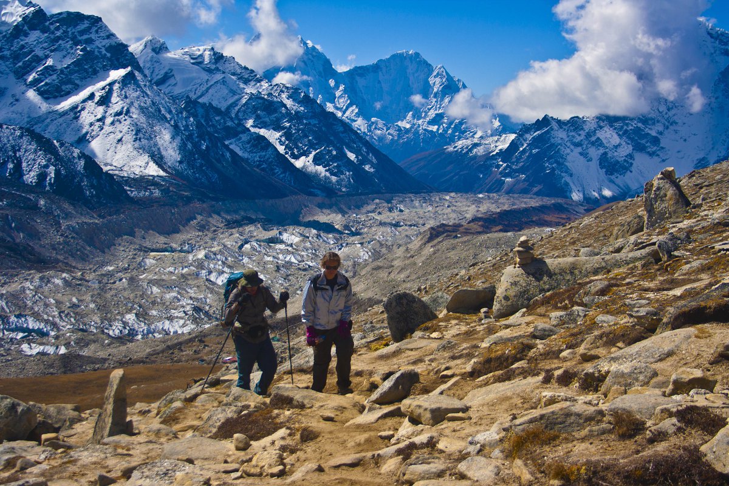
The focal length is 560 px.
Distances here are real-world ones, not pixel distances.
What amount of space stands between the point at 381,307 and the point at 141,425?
27657 millimetres

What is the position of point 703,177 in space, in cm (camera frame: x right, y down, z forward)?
(2038, -392, 3350)

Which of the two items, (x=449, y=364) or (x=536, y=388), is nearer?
(x=536, y=388)

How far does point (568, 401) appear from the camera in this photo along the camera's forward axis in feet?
23.3

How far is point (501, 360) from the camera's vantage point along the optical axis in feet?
34.7

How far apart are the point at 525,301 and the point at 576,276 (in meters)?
2.34

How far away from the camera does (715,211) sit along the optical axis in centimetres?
2180

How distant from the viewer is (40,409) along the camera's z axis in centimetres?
1528

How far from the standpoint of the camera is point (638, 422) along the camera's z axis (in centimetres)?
591

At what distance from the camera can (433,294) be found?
23.8m

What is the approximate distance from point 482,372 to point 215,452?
16.3ft

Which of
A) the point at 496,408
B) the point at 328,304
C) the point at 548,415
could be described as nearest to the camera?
the point at 548,415

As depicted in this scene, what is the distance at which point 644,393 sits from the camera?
22.1 ft

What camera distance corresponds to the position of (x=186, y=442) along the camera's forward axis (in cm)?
948

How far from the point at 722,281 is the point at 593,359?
360cm

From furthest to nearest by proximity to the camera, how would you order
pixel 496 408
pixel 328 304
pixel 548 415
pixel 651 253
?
pixel 651 253, pixel 328 304, pixel 496 408, pixel 548 415

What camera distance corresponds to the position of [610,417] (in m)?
6.23

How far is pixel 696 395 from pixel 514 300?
1077cm

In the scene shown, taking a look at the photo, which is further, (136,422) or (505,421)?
(136,422)

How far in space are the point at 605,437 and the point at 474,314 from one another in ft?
42.3

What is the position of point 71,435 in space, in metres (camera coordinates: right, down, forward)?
(-6.62, 4.37, 12.62)

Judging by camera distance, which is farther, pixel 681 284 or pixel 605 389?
pixel 681 284

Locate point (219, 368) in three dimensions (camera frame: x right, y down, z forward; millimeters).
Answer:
(-14483, 12540, 55750)
